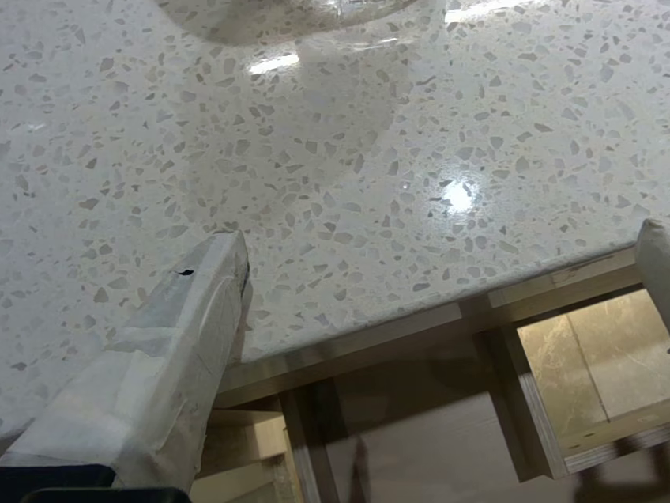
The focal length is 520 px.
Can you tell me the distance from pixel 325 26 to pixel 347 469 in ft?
1.975

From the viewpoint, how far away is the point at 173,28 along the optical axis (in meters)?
0.184

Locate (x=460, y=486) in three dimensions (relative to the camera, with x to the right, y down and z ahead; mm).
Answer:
(162, 304, 638)

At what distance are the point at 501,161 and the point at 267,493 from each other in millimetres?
769

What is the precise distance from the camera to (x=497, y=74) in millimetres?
163

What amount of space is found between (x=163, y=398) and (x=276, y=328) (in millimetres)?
58

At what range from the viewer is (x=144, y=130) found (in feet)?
0.565

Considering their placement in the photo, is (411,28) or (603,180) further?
(411,28)

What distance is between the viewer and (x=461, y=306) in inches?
5.82

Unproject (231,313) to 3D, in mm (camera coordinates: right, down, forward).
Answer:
(-25, 15, 130)

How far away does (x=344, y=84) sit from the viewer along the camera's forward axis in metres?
0.169

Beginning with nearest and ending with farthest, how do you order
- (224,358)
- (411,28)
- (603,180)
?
(224,358) → (603,180) → (411,28)

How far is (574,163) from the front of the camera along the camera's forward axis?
15.0 centimetres

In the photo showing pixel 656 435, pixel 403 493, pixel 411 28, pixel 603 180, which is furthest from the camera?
pixel 403 493

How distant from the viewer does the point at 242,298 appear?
0.151 meters

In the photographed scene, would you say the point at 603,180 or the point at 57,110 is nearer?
the point at 603,180

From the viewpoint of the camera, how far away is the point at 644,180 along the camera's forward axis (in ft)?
0.476

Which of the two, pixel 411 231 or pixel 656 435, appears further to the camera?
pixel 656 435

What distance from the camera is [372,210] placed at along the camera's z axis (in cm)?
15.4

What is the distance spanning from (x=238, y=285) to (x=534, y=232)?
0.086 meters

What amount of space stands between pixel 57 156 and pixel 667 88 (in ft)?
0.644

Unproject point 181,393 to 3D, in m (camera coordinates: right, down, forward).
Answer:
(-0.028, 0.026, 0.097)

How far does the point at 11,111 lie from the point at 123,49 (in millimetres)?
41
